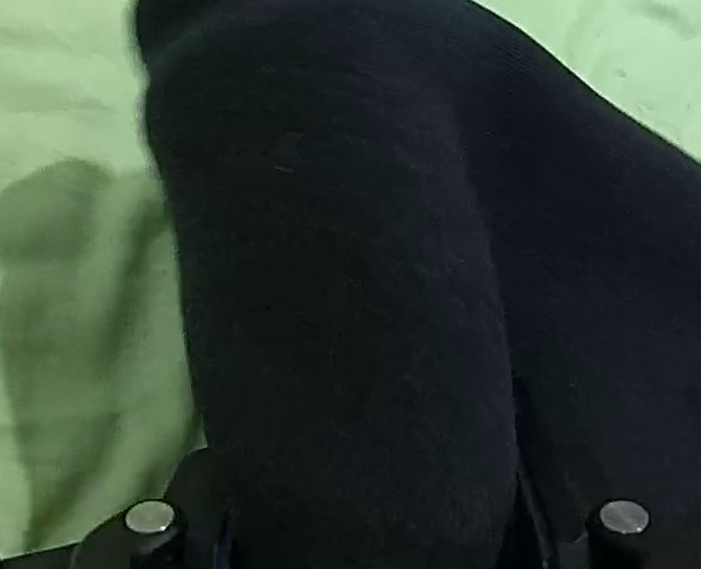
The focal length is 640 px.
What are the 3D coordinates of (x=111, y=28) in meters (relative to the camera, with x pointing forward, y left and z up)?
(0.164, 0.069, 0.071)

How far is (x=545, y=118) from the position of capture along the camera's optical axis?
129 millimetres

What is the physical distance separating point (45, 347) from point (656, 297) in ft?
0.483

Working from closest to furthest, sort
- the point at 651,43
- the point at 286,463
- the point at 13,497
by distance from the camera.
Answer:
the point at 286,463, the point at 13,497, the point at 651,43

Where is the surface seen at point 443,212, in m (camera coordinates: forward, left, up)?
(0.105, -0.015, 0.012)

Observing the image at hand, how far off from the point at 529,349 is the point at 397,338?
0.156 ft

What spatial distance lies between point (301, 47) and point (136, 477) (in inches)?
4.06

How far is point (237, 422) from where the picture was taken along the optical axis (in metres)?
0.093

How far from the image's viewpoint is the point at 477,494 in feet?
0.287

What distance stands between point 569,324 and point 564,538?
0.064 metres

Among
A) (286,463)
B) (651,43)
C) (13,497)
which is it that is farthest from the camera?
(651,43)

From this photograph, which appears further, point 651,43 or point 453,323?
point 651,43

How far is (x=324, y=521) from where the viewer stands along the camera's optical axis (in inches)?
3.28

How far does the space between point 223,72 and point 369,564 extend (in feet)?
0.279

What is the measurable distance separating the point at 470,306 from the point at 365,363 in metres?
0.020

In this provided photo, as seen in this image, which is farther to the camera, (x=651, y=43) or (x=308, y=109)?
(x=651, y=43)

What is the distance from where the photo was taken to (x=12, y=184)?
140 millimetres

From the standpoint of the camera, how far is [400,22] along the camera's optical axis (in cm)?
11.7

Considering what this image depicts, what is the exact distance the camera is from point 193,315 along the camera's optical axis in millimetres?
108

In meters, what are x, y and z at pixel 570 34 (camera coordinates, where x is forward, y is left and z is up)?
(0.336, -0.126, 0.143)

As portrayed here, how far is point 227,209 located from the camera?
0.106 metres

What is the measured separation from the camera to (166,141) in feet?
0.378

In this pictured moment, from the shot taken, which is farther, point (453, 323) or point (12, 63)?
point (12, 63)
